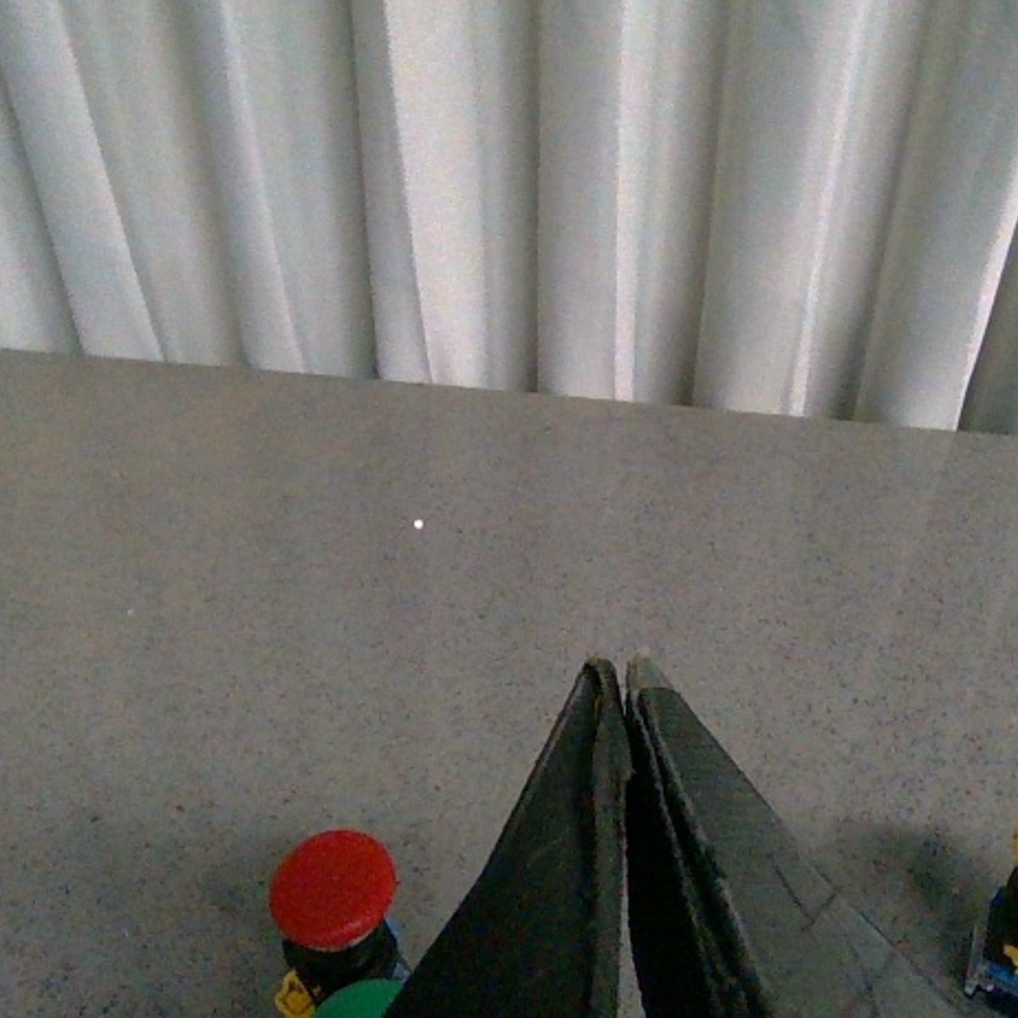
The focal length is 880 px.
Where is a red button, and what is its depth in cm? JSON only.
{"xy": [333, 886], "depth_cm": 25.9}
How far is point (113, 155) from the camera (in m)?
0.672
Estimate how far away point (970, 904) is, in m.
0.335
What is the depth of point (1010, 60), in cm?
53.0
